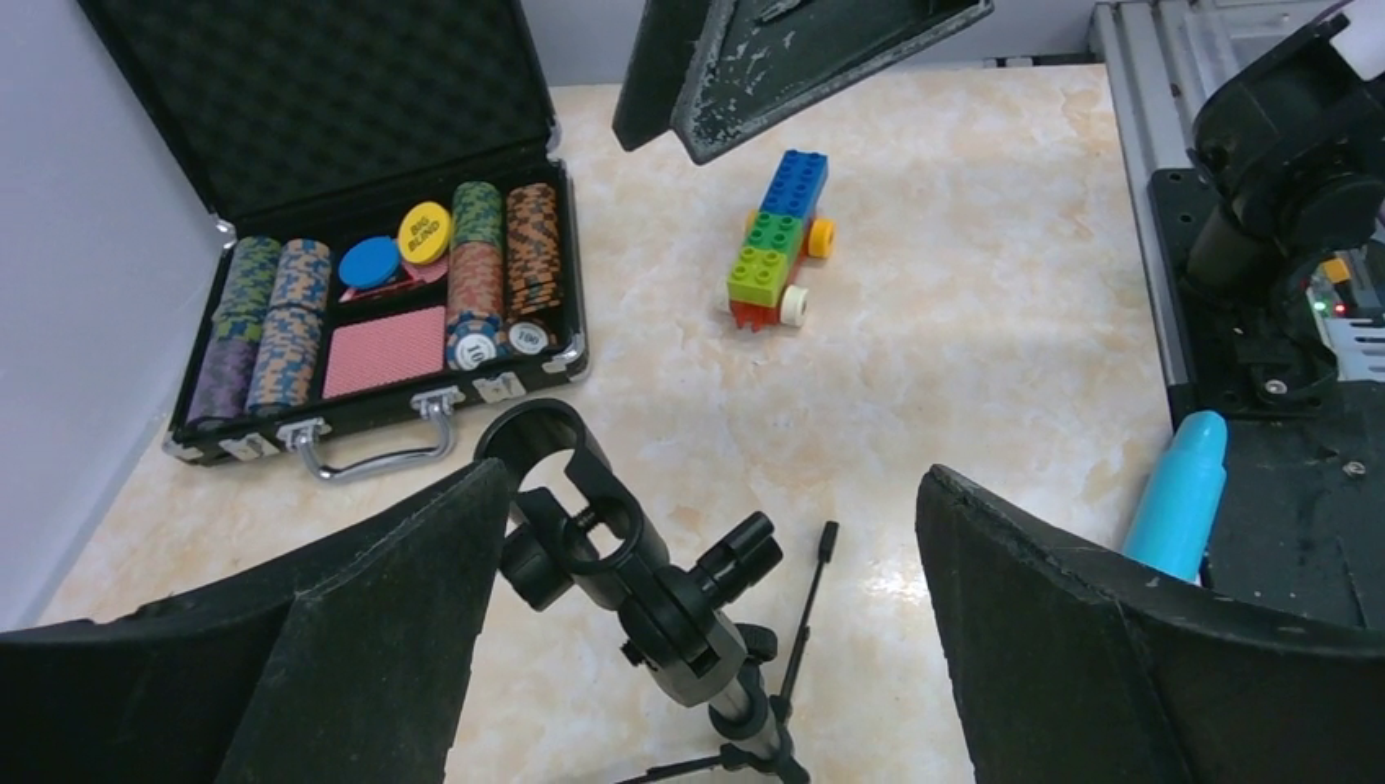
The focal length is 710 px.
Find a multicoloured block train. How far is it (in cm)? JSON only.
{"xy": [791, 236], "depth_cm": 47.1}
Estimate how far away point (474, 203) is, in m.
0.546
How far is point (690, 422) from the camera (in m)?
0.464
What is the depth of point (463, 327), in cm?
48.6
